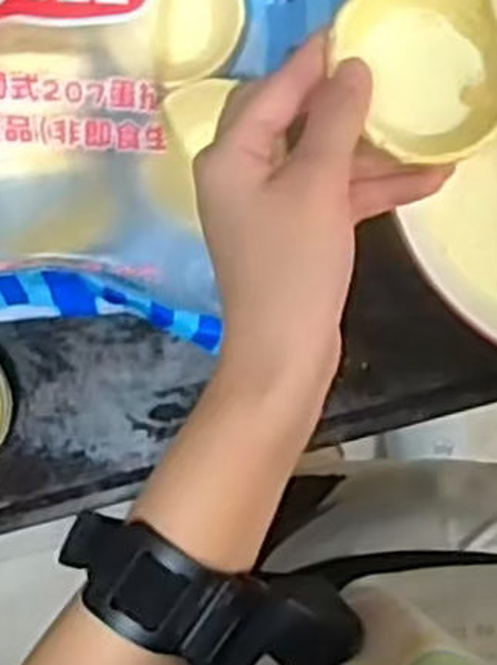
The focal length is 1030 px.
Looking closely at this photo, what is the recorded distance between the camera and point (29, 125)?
486mm

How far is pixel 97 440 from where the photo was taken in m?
0.555

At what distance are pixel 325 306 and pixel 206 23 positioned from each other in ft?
0.799

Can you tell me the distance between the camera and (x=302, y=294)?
13.46 inches

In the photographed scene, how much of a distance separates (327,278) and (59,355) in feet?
0.805

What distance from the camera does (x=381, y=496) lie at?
1.676 feet

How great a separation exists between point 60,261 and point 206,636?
200mm

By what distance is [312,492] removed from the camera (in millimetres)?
567

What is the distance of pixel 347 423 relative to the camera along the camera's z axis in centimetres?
54.4

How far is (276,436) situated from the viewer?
34.2 cm

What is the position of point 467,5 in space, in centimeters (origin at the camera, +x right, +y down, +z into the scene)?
(8.0, -11.6, 39.7)

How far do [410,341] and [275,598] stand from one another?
0.765 ft

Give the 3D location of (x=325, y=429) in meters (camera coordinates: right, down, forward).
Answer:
(0.041, 0.052, 0.544)

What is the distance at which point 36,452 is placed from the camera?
0.554 metres

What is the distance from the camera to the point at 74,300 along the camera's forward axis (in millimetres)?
531

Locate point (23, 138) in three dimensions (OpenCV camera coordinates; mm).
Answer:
(-101, -85, 485)
